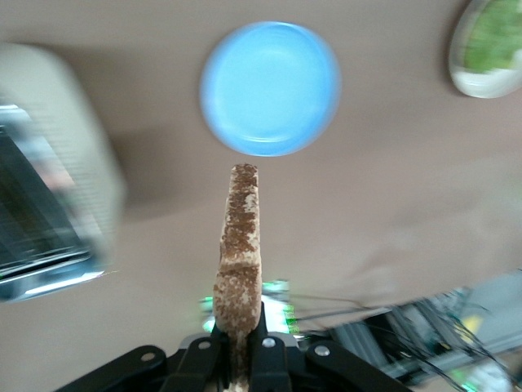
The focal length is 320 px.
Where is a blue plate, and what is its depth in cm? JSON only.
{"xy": [271, 91], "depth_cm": 48.6}
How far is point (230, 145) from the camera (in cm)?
52.3
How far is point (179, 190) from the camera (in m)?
0.544
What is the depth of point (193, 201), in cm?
56.3
